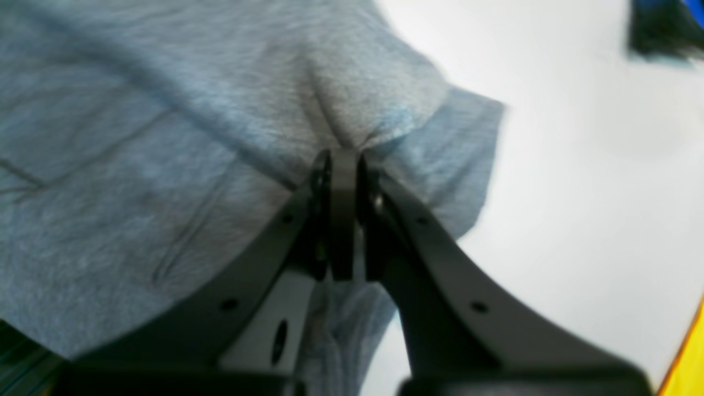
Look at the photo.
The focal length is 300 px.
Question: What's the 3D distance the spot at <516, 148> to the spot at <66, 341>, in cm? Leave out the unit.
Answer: 33.0

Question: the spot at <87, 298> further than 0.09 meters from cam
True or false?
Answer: True.

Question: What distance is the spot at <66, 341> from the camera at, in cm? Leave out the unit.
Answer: 19.7

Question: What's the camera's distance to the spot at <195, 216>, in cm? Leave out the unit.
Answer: 19.5

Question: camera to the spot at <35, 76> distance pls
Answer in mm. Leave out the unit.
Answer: 176

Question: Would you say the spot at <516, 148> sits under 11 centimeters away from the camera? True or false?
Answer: False.

